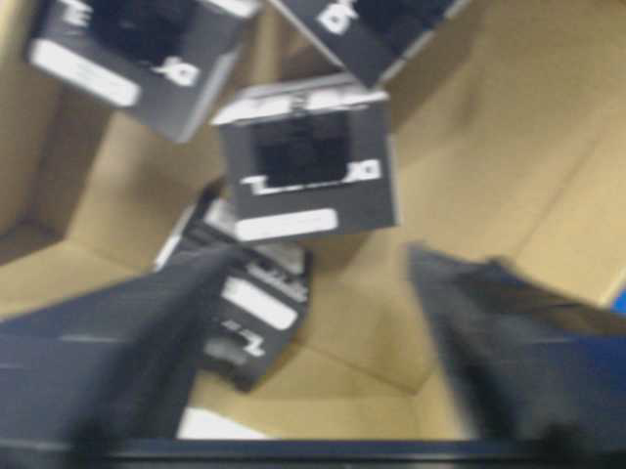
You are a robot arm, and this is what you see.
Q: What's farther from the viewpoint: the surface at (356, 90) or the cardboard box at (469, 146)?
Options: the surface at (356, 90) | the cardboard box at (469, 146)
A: the cardboard box at (469, 146)
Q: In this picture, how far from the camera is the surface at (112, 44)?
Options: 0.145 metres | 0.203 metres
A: 0.203 metres
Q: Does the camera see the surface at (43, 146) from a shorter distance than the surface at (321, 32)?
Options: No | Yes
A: No
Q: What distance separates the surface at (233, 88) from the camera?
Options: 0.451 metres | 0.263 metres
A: 0.263 metres
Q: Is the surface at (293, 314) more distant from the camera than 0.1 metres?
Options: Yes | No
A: Yes
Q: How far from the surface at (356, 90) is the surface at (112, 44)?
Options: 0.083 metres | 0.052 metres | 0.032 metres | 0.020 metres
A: 0.083 metres
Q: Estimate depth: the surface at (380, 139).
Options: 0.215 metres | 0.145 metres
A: 0.215 metres
